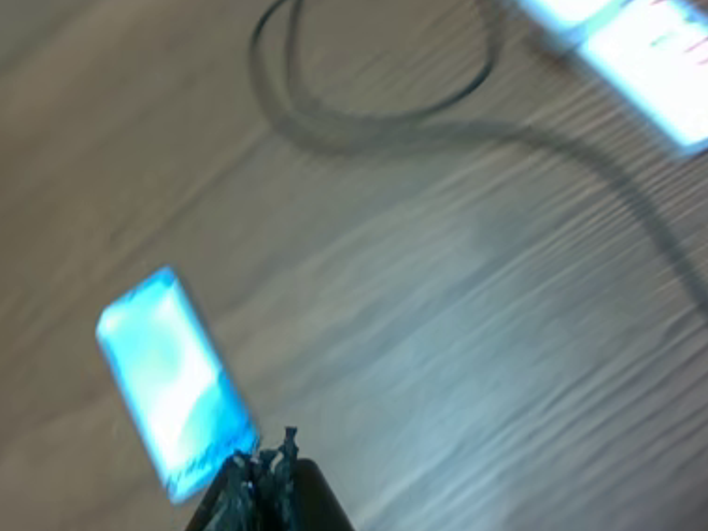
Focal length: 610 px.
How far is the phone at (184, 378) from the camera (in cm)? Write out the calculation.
Actual size ≈ 8.0 cm
Opposite edges: (129, 407), (220, 360)
Size in the image = √((220 − 129)² + (407 − 360)²) = 102 px
Distance = focal length × actual size ÷ size in the image = 610 × 8.0 ÷ 102 = 47.8 cm
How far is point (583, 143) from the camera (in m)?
0.413
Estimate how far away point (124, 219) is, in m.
0.518
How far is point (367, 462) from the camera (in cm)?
39.7
